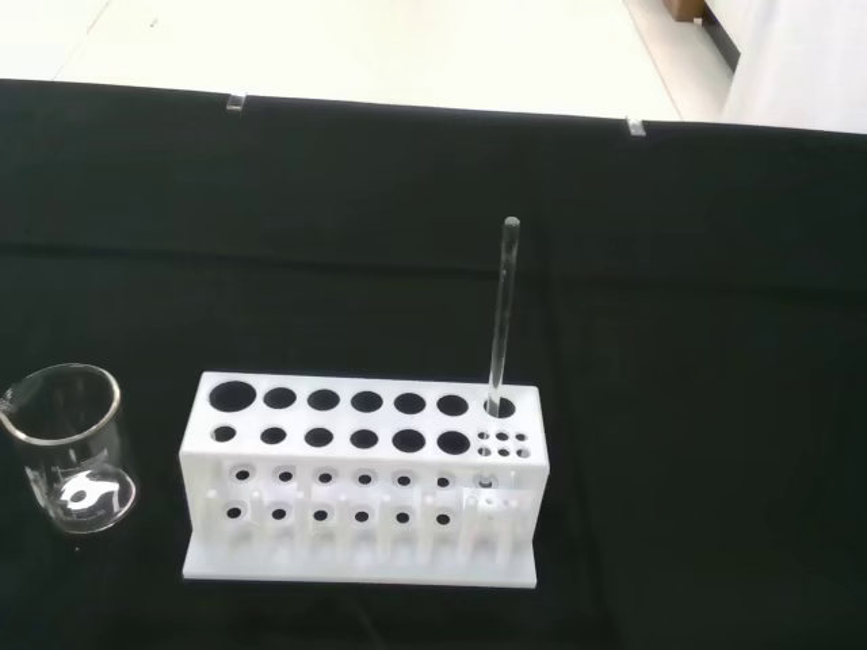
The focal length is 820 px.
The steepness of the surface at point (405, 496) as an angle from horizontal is 76 deg.
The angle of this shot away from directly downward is 48 deg.
